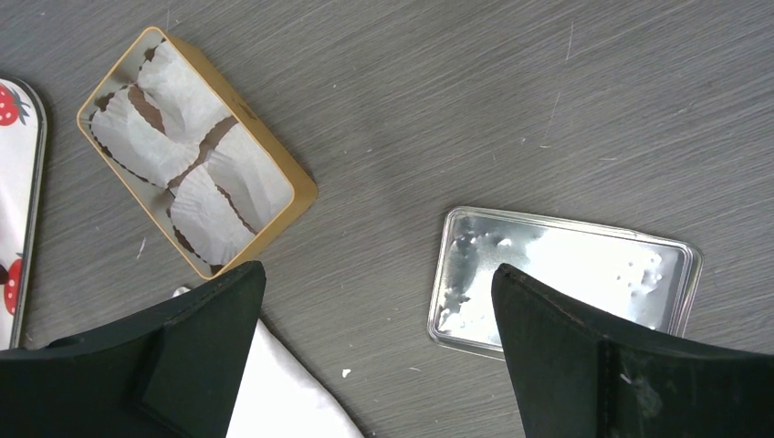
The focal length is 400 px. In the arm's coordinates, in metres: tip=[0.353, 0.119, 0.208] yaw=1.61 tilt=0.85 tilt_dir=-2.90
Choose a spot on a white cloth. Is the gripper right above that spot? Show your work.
White cloth: pixel (286, 406)
Where the gripper would land: (427, 233)
Offset right in the image ≈ -0.126 m
Offset up in the image ≈ -0.161 m
Image right, in the arm's axes = (cos(yaw), sin(yaw)) = (cos(1.61), sin(1.61)) = (-0.039, 0.999)
Image up, in the arm's axes = (-sin(yaw), cos(yaw)) = (-0.999, -0.039)
Move = offset right * image right + offset up * image up = -0.126 * (-0.039, 0.999) + (-0.161) * (-0.999, -0.039) = (0.166, -0.120) m
Goal = tip + move = (0.353, 0.119) + (0.166, -0.120) = (0.519, -0.001) m
Distance to move = sqrt(0.166^2 + (-0.120)^2) = 0.205 m
Lined up (within 0.02 m)? 0.205 >= 0.02, so no
